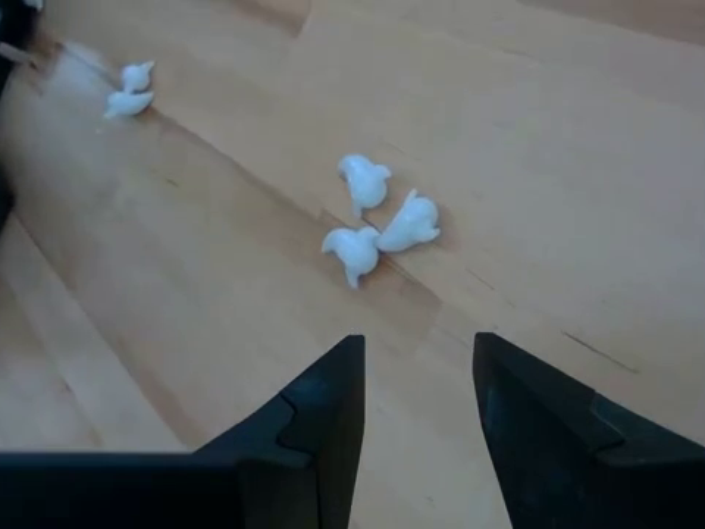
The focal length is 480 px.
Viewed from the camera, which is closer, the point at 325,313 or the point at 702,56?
the point at 702,56

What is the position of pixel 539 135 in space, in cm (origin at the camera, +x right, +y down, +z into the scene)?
(6.6, -4.5, 16.3)

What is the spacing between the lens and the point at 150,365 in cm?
27.0

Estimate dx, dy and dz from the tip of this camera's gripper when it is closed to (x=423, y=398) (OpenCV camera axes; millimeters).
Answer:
(10, 30, 66)

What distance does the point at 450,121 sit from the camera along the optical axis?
7.26 inches

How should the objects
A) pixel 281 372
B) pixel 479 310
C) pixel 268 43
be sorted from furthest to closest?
pixel 268 43 → pixel 281 372 → pixel 479 310

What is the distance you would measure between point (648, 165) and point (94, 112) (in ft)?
1.15

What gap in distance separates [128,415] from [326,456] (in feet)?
0.83

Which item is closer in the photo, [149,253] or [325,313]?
[325,313]

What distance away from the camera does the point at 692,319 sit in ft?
0.43

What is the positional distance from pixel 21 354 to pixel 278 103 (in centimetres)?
27.8

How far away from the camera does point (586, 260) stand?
149mm

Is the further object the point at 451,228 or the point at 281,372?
the point at 281,372

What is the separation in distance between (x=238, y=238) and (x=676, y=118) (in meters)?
0.19

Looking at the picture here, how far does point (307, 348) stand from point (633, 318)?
0.13 meters

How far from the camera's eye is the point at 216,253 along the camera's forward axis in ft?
0.82

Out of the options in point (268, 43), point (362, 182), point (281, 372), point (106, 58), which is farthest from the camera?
point (106, 58)

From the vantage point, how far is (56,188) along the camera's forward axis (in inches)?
14.29

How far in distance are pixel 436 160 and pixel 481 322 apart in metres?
0.07

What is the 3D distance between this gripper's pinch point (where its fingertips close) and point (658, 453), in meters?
0.06

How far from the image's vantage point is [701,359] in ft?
0.42

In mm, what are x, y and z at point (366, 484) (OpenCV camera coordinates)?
(6, 85, 183)

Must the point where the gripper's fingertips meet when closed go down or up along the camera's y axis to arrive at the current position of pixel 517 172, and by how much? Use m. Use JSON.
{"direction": "up", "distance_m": 0.052}

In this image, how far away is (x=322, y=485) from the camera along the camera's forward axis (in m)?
0.06

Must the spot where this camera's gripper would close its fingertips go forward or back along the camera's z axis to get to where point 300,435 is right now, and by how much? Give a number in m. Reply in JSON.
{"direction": "back", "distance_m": 0.047}

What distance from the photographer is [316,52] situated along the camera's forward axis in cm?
23.1

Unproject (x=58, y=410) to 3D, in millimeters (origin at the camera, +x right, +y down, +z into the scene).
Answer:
(-192, 96, 320)
